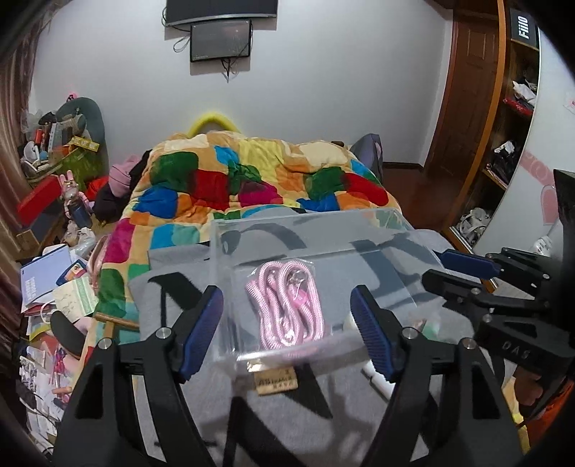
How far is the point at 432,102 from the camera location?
64.91 inches

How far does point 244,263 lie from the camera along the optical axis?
294mm

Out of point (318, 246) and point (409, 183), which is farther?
point (409, 183)

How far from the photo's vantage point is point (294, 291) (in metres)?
0.241

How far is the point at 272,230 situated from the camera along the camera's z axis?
0.879 feet

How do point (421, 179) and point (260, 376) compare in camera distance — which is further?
point (421, 179)

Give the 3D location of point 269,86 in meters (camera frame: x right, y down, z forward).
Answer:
(-0.128, -1.044, 1.333)

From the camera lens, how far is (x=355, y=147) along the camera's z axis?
1.689 meters

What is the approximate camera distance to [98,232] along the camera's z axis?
0.673 metres

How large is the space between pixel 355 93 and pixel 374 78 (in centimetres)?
23.2

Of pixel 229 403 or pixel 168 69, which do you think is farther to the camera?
pixel 168 69

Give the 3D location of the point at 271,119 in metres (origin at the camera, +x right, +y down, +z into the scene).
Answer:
(-0.122, -0.856, 1.519)

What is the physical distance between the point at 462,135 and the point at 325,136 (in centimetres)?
137.8

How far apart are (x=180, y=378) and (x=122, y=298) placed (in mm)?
440

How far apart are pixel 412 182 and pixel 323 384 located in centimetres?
233.7

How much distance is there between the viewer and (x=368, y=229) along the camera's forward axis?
12.31 inches

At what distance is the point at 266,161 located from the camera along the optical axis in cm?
79.5

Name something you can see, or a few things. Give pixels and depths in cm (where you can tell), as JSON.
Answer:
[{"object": "clear plastic bin", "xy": [391, 230]}, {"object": "cork tag", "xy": [275, 381], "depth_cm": 17.4}, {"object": "patchwork quilt", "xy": [251, 180], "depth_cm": 73.9}, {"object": "bagged pink rope", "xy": [289, 304]}]
